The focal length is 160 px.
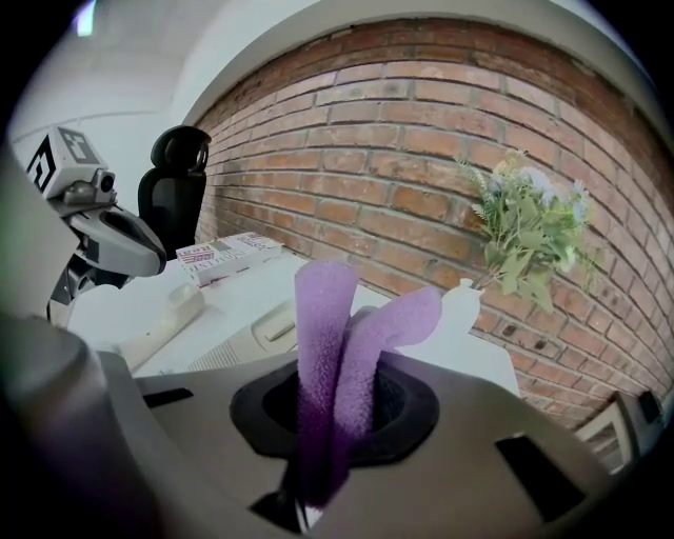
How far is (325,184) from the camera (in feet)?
1.185

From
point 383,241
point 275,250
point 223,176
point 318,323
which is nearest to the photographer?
point 318,323

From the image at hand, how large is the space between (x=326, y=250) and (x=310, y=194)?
155 millimetres

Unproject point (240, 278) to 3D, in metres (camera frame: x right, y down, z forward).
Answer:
(-0.222, 0.023, 0.323)

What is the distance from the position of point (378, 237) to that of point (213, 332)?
13.68 inches

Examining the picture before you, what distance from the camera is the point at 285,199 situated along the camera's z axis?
1.450ft

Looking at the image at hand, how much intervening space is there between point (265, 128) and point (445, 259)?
0.656 m

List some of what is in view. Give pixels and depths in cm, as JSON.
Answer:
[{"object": "purple folds", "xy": [329, 316], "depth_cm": 7.8}]

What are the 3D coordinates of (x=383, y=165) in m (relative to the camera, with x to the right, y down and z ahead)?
(0.090, -0.207, 0.282)

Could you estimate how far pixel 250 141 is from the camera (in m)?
0.460

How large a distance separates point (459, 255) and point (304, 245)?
0.383m

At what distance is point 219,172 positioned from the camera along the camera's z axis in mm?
635

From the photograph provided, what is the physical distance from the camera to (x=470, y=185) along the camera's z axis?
21.4 centimetres

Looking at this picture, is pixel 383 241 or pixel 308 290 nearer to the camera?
pixel 308 290

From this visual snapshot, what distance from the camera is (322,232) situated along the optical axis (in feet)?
1.333

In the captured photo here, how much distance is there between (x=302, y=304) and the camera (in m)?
0.083

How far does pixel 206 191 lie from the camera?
779 mm

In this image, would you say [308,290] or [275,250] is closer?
[308,290]
